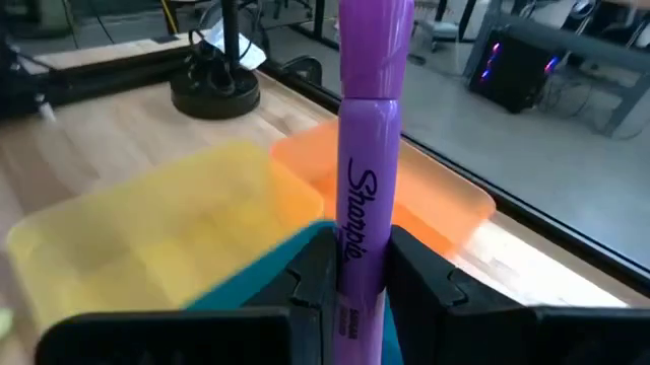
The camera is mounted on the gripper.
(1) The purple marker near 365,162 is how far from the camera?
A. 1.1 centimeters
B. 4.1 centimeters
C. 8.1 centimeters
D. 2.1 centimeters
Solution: C
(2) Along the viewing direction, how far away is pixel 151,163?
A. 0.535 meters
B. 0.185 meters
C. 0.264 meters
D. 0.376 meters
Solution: D
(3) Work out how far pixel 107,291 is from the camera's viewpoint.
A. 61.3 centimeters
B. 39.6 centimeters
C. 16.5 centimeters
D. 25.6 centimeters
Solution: D
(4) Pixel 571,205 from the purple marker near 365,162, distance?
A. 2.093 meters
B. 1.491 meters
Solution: A
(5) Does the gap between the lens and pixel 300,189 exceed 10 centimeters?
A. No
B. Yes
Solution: B
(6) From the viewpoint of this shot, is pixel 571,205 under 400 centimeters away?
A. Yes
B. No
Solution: A
